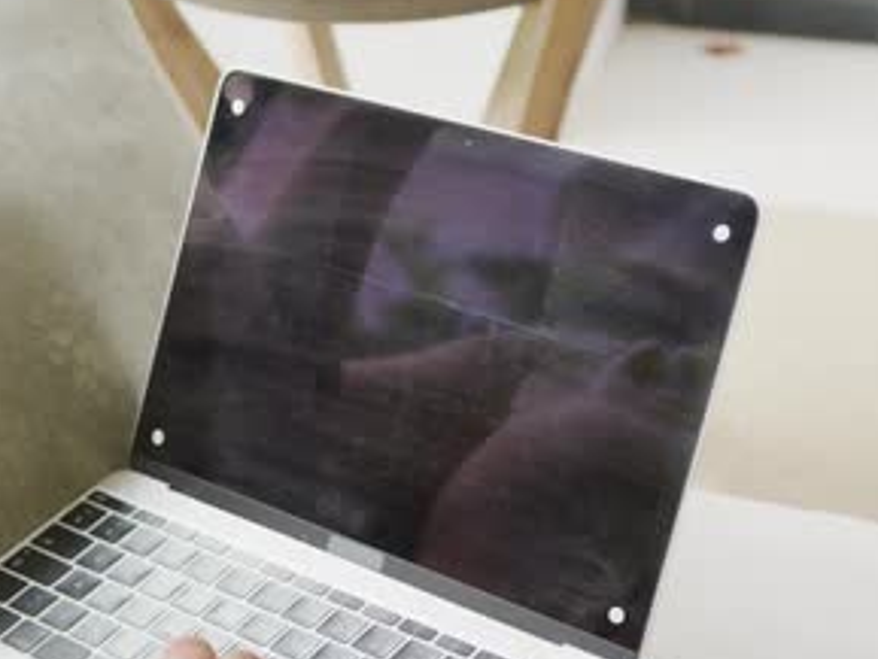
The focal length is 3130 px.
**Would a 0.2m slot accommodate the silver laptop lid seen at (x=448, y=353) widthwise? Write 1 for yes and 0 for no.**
0

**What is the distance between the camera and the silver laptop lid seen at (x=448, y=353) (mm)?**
1487mm

